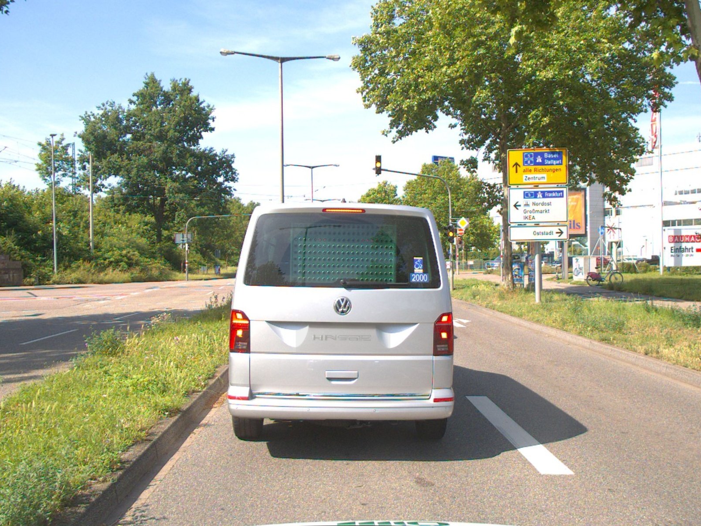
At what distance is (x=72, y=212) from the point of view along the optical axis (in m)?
69.0

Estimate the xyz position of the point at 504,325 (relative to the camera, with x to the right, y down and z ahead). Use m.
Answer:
(3.81, 1.48, 17.45)

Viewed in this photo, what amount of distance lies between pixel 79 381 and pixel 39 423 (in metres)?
2.11

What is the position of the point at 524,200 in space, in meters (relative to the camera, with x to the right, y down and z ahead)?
(5.77, -1.99, 23.41)

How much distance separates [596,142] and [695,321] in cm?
999

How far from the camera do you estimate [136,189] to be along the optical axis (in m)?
74.4

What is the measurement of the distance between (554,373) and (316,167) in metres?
59.0

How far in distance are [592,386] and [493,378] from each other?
4.17 feet

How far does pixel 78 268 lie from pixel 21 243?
423cm

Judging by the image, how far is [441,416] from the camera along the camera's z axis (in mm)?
5369

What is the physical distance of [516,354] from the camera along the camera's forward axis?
11795 mm

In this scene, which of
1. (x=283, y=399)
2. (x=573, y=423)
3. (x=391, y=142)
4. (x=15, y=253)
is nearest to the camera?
(x=283, y=399)

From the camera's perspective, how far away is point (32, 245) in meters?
51.9

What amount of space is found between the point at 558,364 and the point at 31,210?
5347 centimetres

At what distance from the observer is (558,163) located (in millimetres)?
23285

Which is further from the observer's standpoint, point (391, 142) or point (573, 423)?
point (391, 142)

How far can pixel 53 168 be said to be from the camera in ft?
168

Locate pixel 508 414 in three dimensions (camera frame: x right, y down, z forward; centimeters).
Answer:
(159, 145, 710)

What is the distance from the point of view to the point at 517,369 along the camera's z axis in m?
10.2

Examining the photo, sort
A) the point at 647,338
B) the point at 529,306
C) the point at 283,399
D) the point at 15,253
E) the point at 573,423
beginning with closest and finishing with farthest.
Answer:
the point at 283,399 → the point at 573,423 → the point at 647,338 → the point at 529,306 → the point at 15,253

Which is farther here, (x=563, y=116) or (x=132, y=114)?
(x=132, y=114)

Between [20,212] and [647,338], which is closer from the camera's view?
[647,338]

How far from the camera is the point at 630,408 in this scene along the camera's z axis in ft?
24.8
